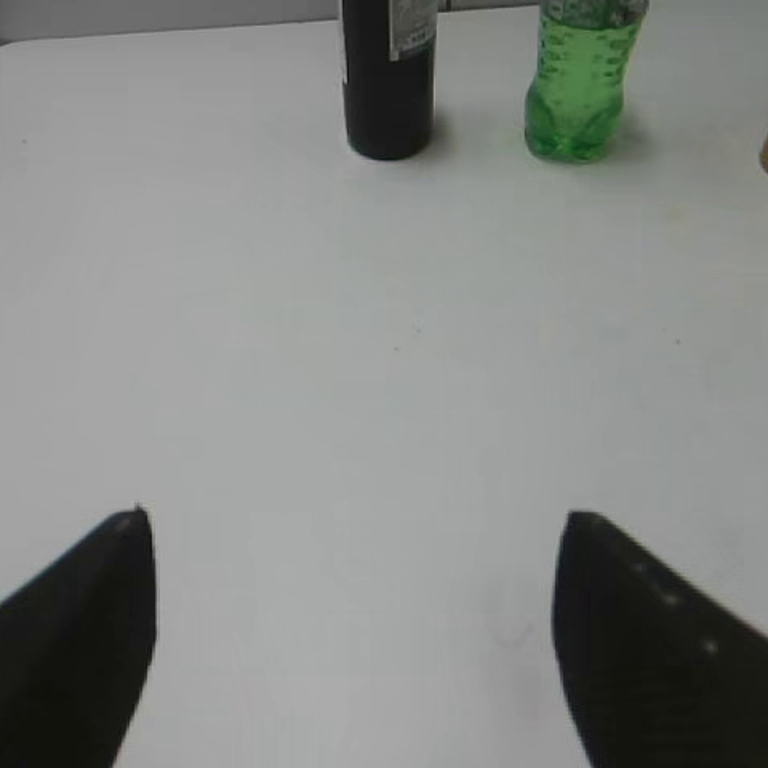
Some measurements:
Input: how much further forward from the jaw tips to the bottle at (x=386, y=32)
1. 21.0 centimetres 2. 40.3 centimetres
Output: 2. 40.3 centimetres
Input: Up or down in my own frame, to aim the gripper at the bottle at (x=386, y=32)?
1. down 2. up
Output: 2. up
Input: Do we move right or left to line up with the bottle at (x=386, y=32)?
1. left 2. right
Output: 2. right
